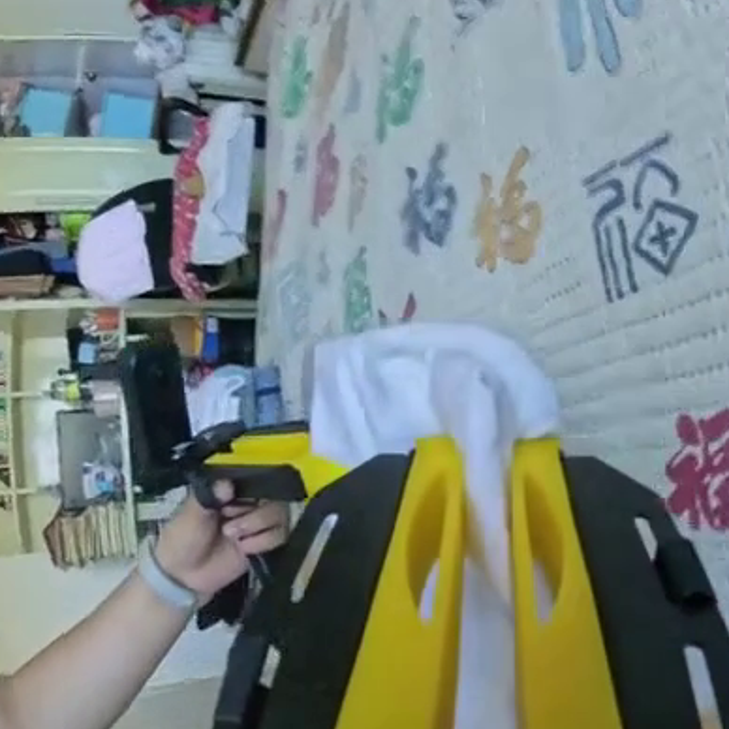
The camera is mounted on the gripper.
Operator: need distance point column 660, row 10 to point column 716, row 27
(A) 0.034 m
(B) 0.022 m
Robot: A
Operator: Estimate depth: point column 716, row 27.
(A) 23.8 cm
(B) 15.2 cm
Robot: B
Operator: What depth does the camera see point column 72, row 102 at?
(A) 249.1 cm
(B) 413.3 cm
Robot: A
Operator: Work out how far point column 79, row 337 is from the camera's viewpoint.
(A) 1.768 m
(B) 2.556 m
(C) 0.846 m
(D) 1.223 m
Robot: B
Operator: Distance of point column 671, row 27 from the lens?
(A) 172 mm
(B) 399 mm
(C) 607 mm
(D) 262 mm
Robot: A
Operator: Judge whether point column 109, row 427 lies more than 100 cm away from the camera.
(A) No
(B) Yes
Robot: B
